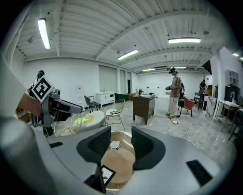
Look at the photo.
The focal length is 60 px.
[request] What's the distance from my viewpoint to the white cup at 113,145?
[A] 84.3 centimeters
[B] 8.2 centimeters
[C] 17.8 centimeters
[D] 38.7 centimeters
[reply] D
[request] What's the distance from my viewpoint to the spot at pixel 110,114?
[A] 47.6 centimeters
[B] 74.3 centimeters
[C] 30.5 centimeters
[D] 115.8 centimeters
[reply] D
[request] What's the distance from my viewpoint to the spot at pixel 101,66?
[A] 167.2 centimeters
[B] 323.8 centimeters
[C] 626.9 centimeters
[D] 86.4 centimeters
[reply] B
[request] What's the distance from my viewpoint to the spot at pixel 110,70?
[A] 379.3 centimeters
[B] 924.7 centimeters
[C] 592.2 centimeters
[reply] A
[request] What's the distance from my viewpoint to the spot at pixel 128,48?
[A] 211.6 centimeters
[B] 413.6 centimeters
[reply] A
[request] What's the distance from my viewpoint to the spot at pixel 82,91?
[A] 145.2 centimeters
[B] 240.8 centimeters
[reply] B
